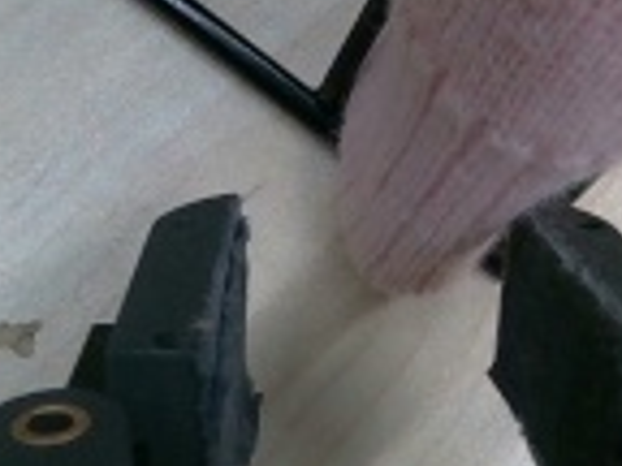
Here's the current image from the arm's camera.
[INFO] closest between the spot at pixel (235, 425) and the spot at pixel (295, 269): The spot at pixel (235, 425).
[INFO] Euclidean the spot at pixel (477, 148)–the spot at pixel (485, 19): 16mm.
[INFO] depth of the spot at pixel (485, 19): 75mm.
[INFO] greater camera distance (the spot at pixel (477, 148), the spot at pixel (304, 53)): The spot at pixel (304, 53).
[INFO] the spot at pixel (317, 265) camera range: 132mm.
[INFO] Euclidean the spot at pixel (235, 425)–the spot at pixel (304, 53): 65mm.
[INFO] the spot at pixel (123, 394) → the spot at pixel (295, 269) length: 59mm.
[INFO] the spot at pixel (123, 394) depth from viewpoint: 74mm.
